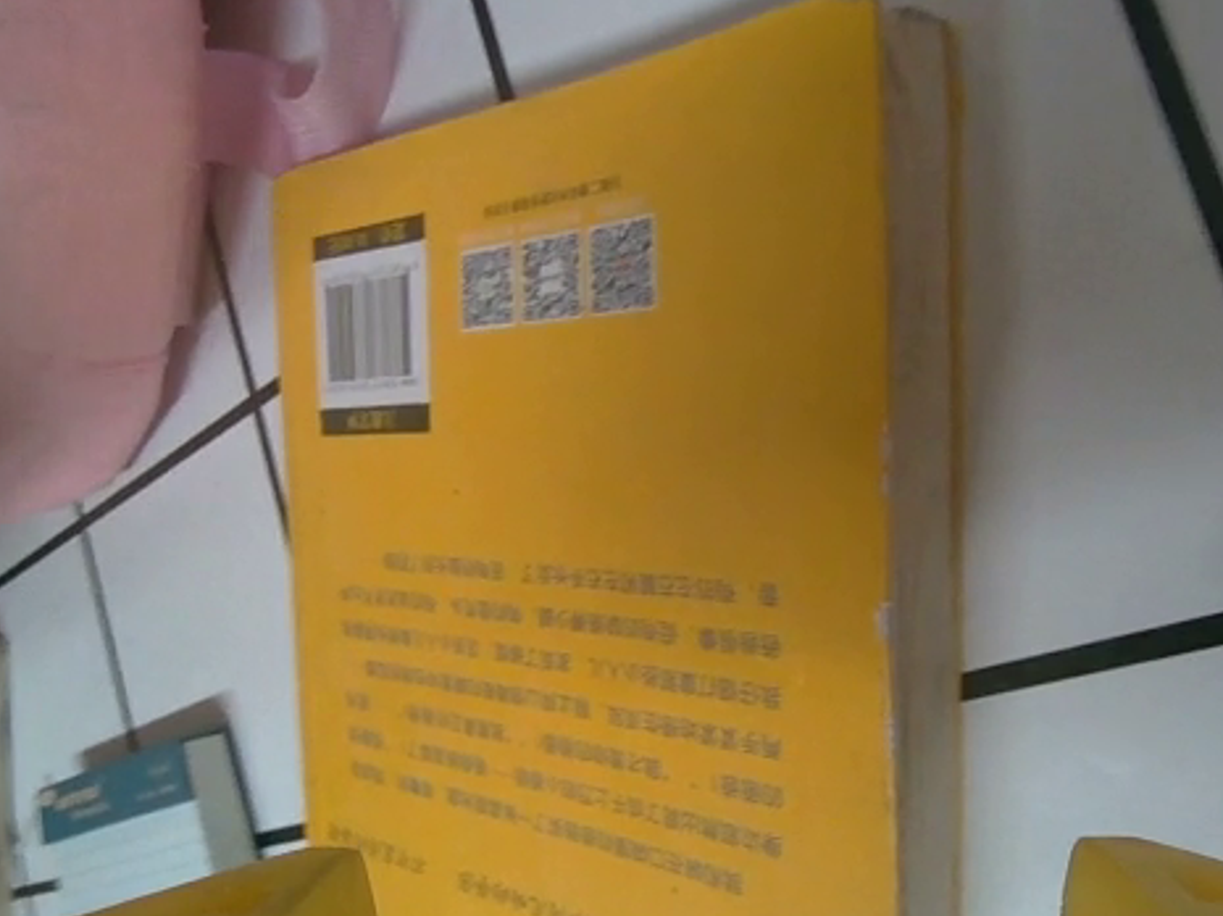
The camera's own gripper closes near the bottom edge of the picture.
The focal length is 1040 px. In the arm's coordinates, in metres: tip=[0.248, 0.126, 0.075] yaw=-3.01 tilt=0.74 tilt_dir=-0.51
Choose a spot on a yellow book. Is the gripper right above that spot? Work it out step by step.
Yellow book: pixel (616, 325)
Spot straight below the gripper: (990, 738)
Error right in the image ≈ -0.050 m
Error up in the image ≈ 0.061 m
Image right, in the arm's axes = (cos(yaw), sin(yaw)) = (cos(-3.01), sin(-3.01)) = (-0.991, -0.131)
Image up, in the arm's axes = (-sin(yaw), cos(yaw)) = (0.131, -0.991)
Move = error right * image right + error up * image up = -0.050 * (-0.991, -0.131) + 0.061 * (0.131, -0.991) = (0.058, -0.054) m
New position = tip + move = (0.248, 0.126) + (0.058, -0.054) = (0.306, 0.072) m
Distance to move = sqrt(0.058^2 + (-0.054)^2) = 0.079 m
Lined up (within 0.02 m)? 0.079 >= 0.02, so no
